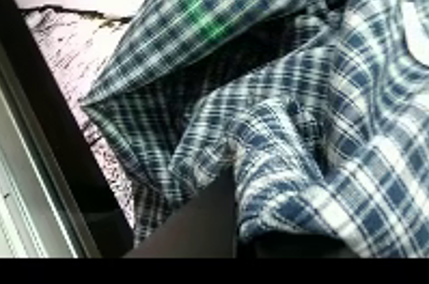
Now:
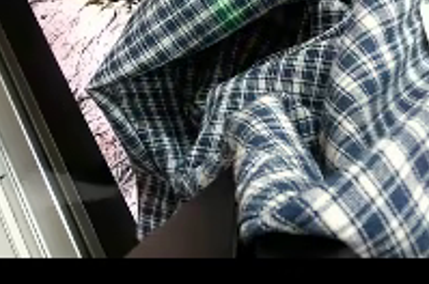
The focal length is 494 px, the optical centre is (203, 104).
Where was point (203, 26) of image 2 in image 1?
[188, 44]
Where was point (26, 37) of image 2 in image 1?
[29, 62]
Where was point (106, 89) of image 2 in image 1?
[100, 106]
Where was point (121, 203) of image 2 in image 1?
[122, 220]
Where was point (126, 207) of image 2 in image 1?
[126, 223]
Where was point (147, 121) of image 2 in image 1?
[140, 135]
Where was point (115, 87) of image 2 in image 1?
[108, 104]
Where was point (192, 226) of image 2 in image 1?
on the gripper
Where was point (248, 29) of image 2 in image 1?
[231, 46]
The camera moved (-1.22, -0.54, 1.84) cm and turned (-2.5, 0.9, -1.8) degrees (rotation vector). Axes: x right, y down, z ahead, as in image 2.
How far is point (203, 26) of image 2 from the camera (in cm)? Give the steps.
In image 1: (188, 44)
Lens distortion: small
With the camera's turn undone = (188, 44) rotated by (2.5, -0.9, 1.8) degrees = (182, 21)
Parallax in x = 182 - 203 = -21 px
Pixels from centre = 182 - 203 = -21 px
Depth = (focal length * move right - pixels from centre * move ahead) / parallax = (494 * (-1.22) - (-21) * 1.84) / (-21) = (-602.68 - (-38.64)) / (-21) = -564.04 / (-21) = 26.9 cm
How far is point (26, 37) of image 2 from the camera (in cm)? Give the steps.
In image 1: (29, 62)
Lens distortion: small
With the camera's turn undone = (29, 62) rotated by (2.5, -0.9, 1.8) degrees = (21, 34)
Parallax in x = 21 - 26 = -5 px, too small to triangulate
Estimated depth: about 49.5 cm
